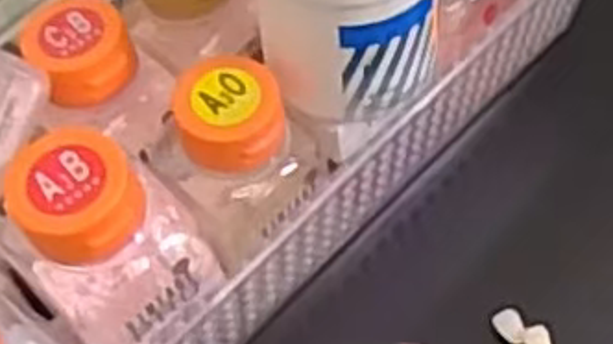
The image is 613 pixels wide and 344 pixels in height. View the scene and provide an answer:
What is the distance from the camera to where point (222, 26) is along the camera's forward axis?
1.222 feet

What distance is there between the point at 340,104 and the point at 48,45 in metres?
0.08

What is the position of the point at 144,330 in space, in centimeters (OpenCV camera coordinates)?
(-4.1, 4.1, 31.4)

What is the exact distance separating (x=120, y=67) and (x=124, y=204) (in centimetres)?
6.7

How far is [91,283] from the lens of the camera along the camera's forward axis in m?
0.33

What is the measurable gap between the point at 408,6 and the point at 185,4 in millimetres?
76

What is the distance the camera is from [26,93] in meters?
0.33

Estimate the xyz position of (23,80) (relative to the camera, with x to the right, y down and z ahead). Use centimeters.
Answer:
(-7.4, -2.4, 32.5)

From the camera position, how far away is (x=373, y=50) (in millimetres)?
324

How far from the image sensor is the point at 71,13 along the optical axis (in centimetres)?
35.1

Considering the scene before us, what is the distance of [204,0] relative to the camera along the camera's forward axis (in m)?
0.36

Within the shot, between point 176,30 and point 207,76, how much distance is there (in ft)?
0.16

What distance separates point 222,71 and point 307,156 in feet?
0.12

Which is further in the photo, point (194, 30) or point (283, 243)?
point (194, 30)

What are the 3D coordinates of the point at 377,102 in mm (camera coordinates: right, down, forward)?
(20, -20, 341)

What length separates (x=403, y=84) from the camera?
0.34 meters

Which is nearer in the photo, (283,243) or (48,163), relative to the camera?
(48,163)

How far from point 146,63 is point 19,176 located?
0.301 ft

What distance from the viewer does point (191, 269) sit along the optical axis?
320 millimetres

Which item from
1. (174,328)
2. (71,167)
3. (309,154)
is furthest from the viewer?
(309,154)

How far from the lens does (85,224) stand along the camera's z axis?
0.28 m

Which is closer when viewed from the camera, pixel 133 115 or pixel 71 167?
pixel 71 167

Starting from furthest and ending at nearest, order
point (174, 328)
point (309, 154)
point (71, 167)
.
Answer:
point (309, 154)
point (174, 328)
point (71, 167)
